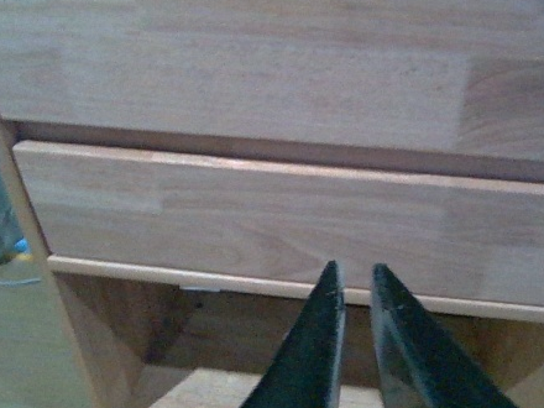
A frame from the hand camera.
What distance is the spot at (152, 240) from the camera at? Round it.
50 centimetres

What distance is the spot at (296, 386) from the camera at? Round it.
7 centimetres

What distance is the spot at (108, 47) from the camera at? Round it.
38 centimetres

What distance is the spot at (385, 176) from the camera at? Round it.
41 centimetres

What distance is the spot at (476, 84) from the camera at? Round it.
34 centimetres

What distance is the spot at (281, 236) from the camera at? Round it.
46 centimetres

